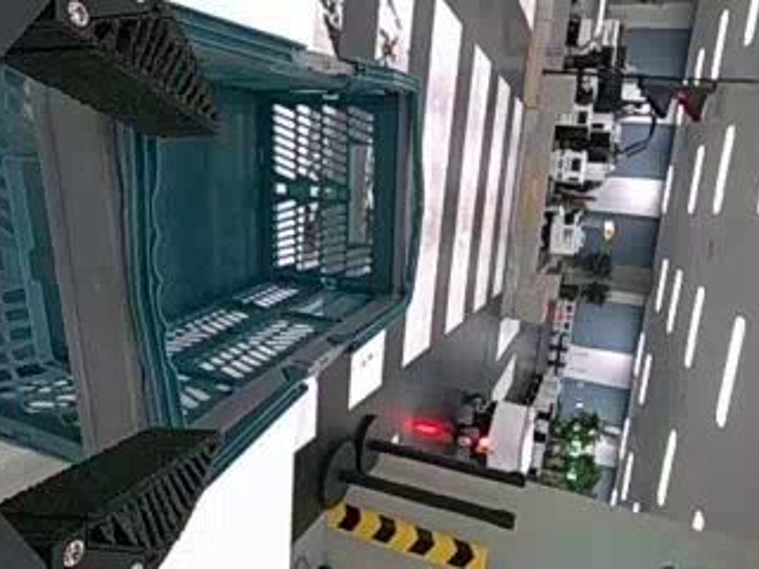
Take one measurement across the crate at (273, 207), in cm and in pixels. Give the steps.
Real size: about 19.2 cm
Edge pixels: (269, 36), (269, 406)
Size in the image = 406 - 36 = 370 px
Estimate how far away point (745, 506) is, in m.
4.591
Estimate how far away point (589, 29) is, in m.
7.400
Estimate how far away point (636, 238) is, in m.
13.405
